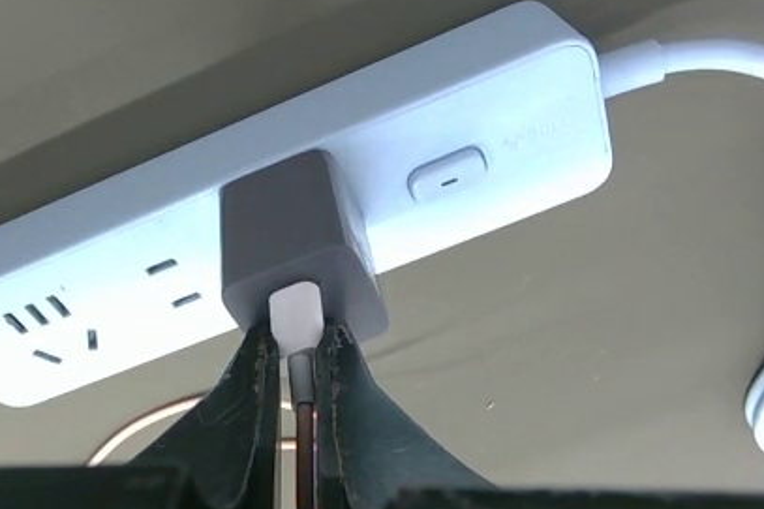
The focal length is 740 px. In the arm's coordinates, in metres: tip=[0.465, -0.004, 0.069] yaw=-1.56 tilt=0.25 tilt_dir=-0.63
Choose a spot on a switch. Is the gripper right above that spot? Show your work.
Switch: at (455, 171)
Spot straight below the gripper: (266, 175)
Error right in the image ≈ 0.040 m
Error up in the image ≈ 0.016 m
Image right, in the arm's axes = (cos(yaw), sin(yaw)) = (cos(-1.56), sin(-1.56)) = (0.011, -1.000)
Image up, in the arm's axes = (-sin(yaw), cos(yaw)) = (1.000, 0.011)
Move = error right × image right + error up × image up = 0.040 × (0.011, -1.000) + 0.016 × (1.000, 0.011) = (0.016, -0.040) m
Goal = tip + move = (0.465, -0.004) + (0.016, -0.040) = (0.481, -0.044) m
Length of the move = √(0.016² + (-0.040)²) = 0.043 m
Lined up (within 0.02 m)? 0.043 ≥ 0.02, so no
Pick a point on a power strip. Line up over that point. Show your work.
Power strip: at (466, 134)
Spot straight below the gripper: (266, 175)
Error right in the image ≈ 0.042 m
Error up in the image ≈ 0.025 m
Image right, in the arm's axes = (cos(yaw), sin(yaw)) = (cos(-1.56), sin(-1.56)) = (0.011, -1.000)
Image up, in the arm's axes = (-sin(yaw), cos(yaw)) = (1.000, 0.011)
Move = error right × image right + error up × image up = 0.042 × (0.011, -1.000) + 0.025 × (1.000, 0.011) = (0.025, -0.042) m
Goal = tip + move = (0.465, -0.004) + (0.025, -0.042) = (0.490, -0.046) m
Length of the move = √(0.025² + (-0.042)²) = 0.049 m
Lined up before the move (within 0.02 m)? 0.049 ≥ 0.02, so no
